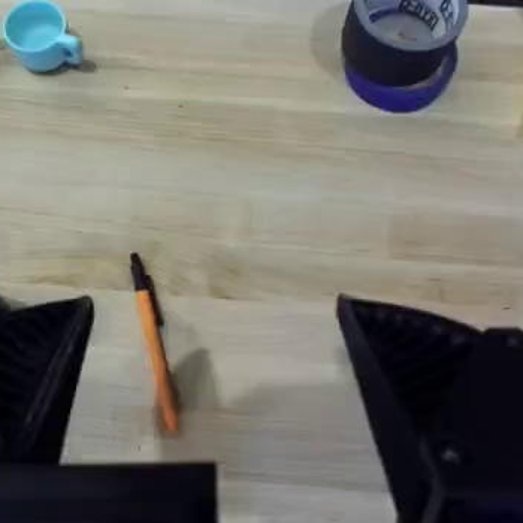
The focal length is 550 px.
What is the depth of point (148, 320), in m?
0.432
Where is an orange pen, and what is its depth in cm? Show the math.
Position in the image: (154, 342)
Opposite edges: (138, 255), (172, 432)
Size in the image = √((172 - 138)² + (432 - 255)²) = 180 px
Physical size ≈ 14.3 cm
Depth = focal length · physical size / size in the image = 550 · 14.3 / 180 = 43.7 cm
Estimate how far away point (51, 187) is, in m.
0.476
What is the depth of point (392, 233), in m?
0.463
